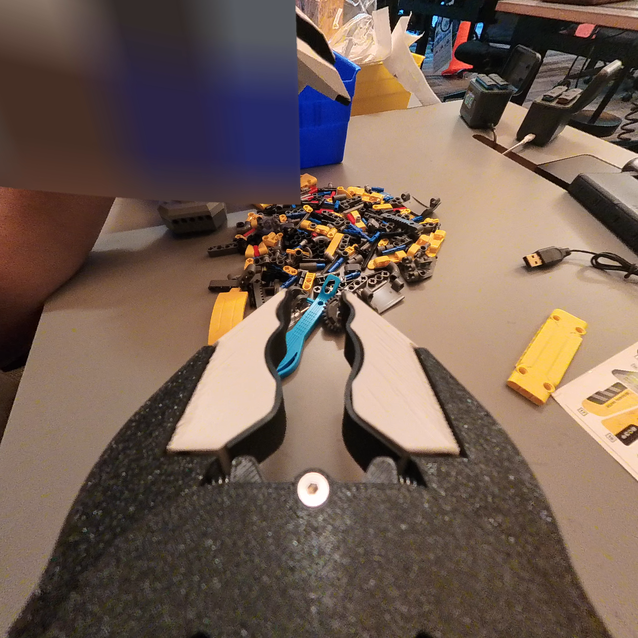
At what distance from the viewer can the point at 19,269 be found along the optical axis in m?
0.219

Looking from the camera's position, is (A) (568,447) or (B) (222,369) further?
(A) (568,447)

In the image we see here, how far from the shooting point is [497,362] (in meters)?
0.198

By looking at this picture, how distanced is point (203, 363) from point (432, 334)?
0.180 meters

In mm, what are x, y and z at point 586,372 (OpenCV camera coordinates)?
(191, 38, 191)

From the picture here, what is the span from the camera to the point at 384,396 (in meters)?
0.076

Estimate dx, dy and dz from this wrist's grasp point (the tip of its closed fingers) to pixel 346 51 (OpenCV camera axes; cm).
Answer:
(4.4, -41.8, 28.0)

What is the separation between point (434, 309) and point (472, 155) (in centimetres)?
31.6

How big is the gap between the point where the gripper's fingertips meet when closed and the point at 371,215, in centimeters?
18.5

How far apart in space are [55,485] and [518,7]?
234.1cm

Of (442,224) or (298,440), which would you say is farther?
(442,224)

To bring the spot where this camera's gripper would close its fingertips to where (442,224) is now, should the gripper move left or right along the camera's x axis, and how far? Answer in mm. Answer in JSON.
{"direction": "right", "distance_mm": 138}

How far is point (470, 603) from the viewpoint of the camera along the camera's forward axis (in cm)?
3.9

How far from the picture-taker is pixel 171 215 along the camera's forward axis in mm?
266

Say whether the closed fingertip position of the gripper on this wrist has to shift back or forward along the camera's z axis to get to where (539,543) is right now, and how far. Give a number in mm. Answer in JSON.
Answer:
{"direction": "back", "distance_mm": 104}

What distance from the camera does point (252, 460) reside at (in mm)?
60

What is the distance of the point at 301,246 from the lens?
26.9 cm

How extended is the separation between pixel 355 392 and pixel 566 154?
0.542m

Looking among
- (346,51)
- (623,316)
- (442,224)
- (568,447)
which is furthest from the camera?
(346,51)

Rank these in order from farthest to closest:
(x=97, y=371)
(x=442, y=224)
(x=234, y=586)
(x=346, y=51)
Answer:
(x=346, y=51) → (x=442, y=224) → (x=97, y=371) → (x=234, y=586)

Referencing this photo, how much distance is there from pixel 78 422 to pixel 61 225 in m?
0.170

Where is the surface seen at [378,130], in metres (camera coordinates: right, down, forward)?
(0.102, -0.322, 0.457)

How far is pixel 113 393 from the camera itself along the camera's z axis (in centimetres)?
18.8

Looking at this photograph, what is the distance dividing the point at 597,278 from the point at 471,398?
0.279 metres

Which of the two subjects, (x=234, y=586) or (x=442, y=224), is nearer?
(x=234, y=586)

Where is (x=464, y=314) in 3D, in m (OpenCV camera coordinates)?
(0.122, -0.004, 0.224)

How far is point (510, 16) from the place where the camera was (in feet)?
5.275
